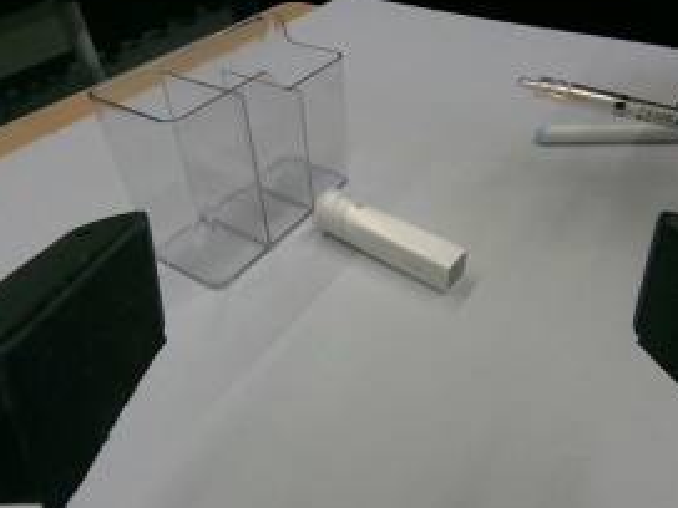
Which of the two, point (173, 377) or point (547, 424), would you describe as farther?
point (173, 377)

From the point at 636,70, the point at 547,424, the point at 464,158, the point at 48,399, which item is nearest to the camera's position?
the point at 48,399

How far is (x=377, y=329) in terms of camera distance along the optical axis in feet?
0.88

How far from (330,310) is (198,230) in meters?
0.08

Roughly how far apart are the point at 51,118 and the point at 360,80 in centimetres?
28.7

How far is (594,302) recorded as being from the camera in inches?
10.61

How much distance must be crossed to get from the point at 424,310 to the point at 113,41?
2.34 meters

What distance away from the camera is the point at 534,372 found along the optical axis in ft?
0.79

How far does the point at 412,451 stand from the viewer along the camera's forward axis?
217 mm

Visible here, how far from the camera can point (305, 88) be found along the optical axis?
11.53 inches

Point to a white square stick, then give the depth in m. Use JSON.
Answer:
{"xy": [390, 240], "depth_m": 0.288}

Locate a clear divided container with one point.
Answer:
(225, 150)

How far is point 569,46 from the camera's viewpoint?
1.683ft

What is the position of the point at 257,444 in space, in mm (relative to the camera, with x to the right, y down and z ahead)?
(-34, 80, 226)

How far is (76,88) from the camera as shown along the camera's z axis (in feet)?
6.59

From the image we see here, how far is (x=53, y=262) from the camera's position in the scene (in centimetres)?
7.6

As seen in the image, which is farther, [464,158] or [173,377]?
[464,158]

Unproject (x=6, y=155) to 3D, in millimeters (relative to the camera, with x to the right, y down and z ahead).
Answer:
(-256, -76, 428)

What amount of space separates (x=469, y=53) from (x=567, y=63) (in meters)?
0.09
